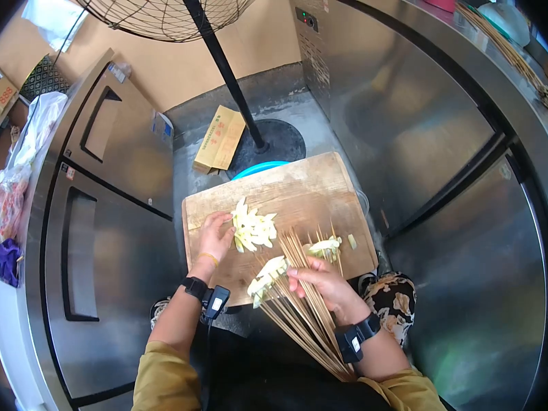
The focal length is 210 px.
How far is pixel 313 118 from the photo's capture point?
1.150 metres

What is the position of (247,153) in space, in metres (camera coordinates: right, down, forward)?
(-0.132, -0.264, 1.044)

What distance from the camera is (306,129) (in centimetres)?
111.6

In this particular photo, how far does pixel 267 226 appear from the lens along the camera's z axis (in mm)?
528

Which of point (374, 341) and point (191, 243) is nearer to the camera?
point (374, 341)

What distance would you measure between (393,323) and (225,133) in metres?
1.023

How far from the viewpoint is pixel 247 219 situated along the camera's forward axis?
0.542m

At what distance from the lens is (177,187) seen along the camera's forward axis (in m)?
1.194

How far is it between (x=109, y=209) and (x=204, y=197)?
0.297m

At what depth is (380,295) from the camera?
0.338 m

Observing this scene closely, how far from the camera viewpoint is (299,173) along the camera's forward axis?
0.570 metres

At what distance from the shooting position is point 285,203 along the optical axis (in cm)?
54.6

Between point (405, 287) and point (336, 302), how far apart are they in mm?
150

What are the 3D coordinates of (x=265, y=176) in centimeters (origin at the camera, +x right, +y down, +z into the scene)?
(-2.3, -8.0, 58.6)

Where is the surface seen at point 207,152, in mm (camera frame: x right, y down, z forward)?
(-320, -254, 957)

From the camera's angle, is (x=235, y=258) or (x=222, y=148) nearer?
(x=235, y=258)

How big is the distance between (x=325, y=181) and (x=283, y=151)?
51.9 centimetres

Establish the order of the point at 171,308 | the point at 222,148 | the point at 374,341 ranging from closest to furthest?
the point at 374,341 → the point at 171,308 → the point at 222,148

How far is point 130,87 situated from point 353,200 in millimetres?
990

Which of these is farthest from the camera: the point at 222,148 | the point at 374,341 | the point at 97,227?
the point at 222,148

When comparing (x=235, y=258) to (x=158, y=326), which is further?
(x=235, y=258)

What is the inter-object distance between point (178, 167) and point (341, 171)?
1041 millimetres

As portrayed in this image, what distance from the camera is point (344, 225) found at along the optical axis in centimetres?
50.2
